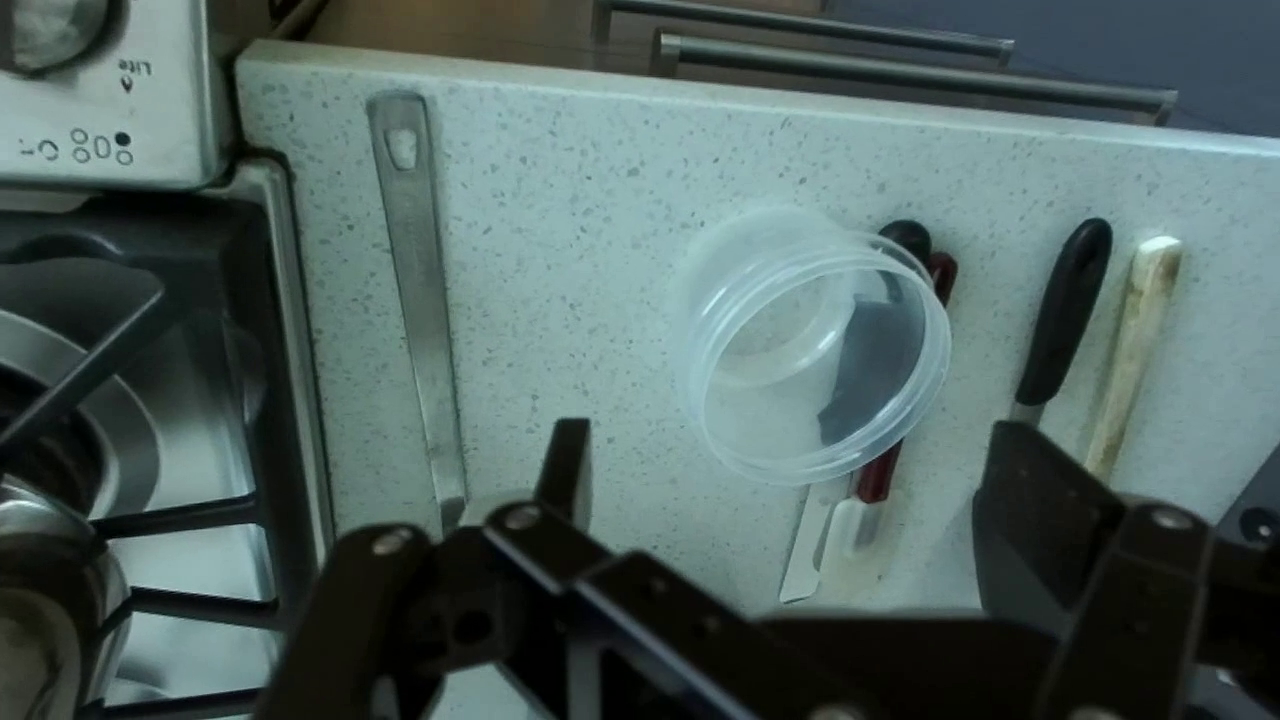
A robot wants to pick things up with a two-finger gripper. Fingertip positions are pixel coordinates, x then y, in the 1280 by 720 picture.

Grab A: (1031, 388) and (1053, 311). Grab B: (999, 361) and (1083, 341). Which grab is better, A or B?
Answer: B

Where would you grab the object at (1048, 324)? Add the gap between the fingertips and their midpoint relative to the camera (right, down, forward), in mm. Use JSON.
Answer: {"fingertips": [[1004, 305], [1100, 313]], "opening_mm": 69, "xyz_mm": [225, -29, 404]}

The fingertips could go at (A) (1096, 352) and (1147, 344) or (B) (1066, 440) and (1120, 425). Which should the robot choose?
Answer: A

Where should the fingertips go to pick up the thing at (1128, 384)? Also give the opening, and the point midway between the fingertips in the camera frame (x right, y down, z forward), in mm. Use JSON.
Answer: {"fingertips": [[1075, 370], [1161, 350]], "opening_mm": 60, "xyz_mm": [285, -1, 443]}

